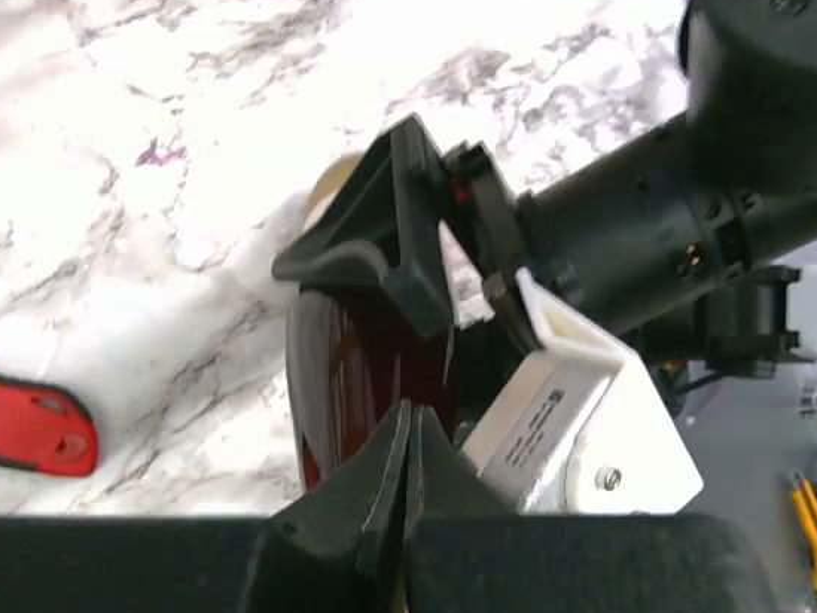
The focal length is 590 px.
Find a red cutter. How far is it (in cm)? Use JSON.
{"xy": [17, 424], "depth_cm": 24.9}
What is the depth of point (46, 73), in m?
0.28
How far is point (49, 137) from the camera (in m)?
0.28
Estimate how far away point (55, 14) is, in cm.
27.8
